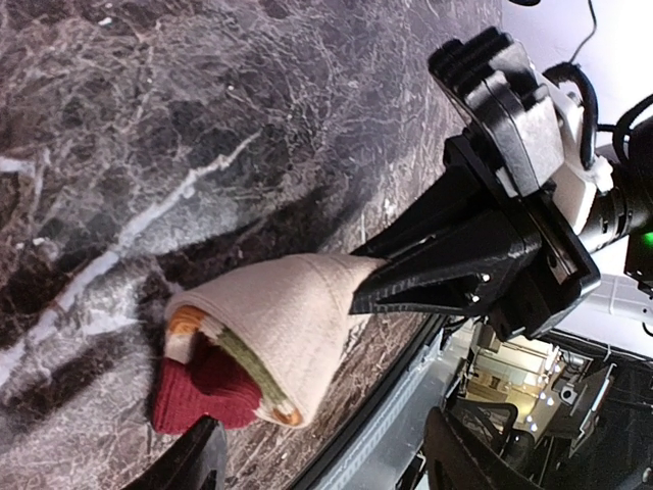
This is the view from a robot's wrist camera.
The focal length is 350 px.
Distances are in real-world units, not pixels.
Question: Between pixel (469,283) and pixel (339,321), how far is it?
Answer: approximately 0.074m

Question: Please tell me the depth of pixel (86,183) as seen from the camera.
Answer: approximately 0.082m

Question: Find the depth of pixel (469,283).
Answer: approximately 0.163m

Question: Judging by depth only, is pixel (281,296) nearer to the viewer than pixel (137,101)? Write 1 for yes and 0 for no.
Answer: 0

